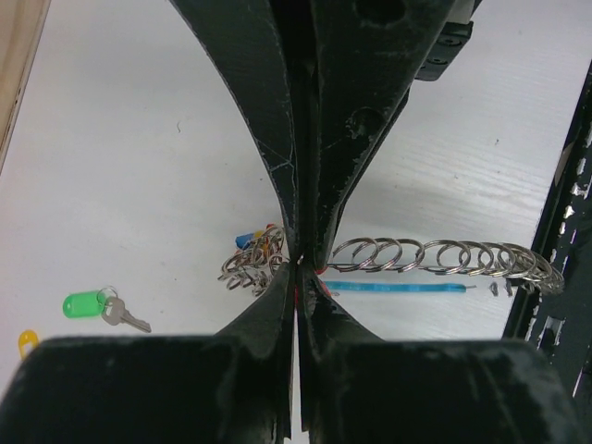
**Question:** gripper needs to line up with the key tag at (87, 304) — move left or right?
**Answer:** left

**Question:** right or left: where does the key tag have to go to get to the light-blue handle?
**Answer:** right

